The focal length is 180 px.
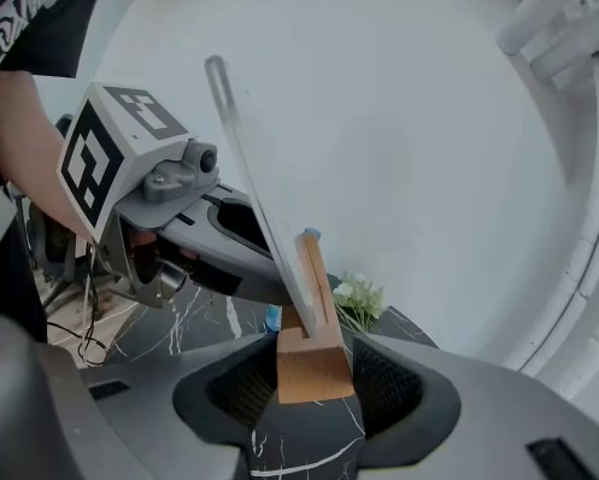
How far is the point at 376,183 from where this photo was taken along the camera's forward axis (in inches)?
22.85

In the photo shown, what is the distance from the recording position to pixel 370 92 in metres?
0.516

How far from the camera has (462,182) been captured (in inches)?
19.05

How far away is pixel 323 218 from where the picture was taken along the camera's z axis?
65.3 centimetres

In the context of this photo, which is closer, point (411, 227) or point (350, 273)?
point (411, 227)

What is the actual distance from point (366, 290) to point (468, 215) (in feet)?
1.541

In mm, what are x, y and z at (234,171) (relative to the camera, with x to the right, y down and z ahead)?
(-269, -279, 715)

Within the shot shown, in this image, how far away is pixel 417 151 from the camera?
1.692 feet

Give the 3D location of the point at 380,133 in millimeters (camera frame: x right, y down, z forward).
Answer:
(270, -372, 542)

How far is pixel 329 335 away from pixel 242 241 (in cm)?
7.7

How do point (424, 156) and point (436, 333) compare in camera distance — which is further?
point (436, 333)

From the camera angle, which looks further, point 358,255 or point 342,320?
point 358,255

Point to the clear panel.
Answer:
[250,159]

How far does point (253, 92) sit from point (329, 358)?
0.892 metres

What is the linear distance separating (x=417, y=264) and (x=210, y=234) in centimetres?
68.5

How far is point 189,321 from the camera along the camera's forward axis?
0.307 m

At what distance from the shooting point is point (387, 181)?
568mm

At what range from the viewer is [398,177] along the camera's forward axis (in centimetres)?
55.5
